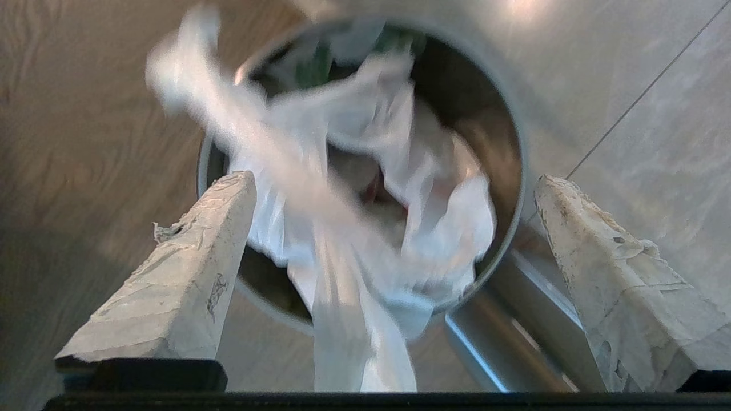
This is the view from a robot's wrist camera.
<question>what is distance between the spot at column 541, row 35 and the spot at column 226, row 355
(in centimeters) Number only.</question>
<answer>69.7</answer>
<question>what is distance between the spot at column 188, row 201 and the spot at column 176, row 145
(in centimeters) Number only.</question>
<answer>7.7</answer>
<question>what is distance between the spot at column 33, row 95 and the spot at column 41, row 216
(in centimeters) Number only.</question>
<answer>15.3</answer>
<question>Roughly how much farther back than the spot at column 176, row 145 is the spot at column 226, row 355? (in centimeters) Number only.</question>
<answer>11.7</answer>
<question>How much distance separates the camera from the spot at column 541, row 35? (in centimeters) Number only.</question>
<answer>54.3</answer>
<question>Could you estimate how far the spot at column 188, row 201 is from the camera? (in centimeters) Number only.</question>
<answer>50.4</answer>
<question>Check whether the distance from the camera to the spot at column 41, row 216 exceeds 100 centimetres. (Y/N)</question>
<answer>N</answer>
